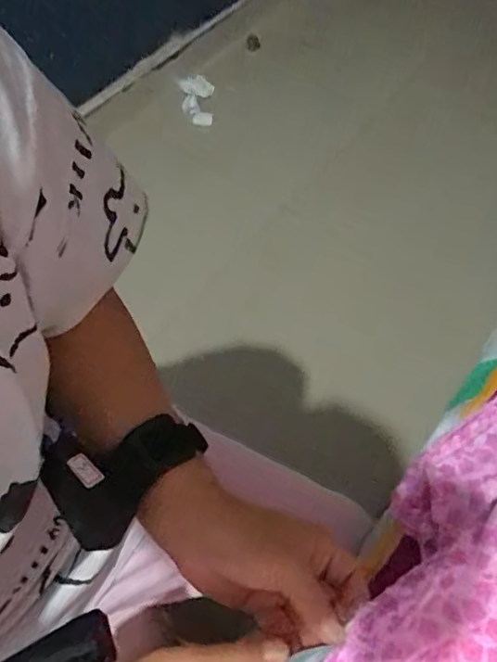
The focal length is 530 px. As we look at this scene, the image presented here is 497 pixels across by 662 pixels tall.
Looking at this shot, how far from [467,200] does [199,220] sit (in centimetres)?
77.2

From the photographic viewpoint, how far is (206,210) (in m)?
1.60

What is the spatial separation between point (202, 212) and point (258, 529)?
1.37m

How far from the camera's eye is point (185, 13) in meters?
1.24

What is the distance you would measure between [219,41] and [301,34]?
0.964ft

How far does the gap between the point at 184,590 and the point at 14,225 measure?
15.59 inches

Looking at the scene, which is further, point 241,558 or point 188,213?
point 188,213

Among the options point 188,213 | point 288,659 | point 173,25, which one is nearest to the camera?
point 288,659

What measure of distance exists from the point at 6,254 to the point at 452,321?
124.8 centimetres

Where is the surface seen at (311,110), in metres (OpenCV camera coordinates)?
(0.169, -0.596, 1.429)

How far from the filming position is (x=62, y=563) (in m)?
0.46

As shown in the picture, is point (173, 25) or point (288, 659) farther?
point (173, 25)

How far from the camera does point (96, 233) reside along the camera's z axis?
326mm

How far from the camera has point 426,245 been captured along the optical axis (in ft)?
4.26

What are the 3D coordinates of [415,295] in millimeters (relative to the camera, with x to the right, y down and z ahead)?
(436, -93, 1377)

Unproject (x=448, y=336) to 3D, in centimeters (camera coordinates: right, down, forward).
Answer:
(51.8, 1.3, 137.0)

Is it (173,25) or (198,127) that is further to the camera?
(198,127)

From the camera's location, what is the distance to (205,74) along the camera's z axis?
5.217 ft

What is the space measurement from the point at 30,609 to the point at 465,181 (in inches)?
43.72

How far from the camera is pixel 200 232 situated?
1612 mm

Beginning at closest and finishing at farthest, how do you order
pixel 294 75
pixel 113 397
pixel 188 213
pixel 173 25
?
pixel 113 397, pixel 173 25, pixel 294 75, pixel 188 213

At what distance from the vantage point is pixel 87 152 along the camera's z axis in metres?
0.30

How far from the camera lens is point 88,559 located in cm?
44.9
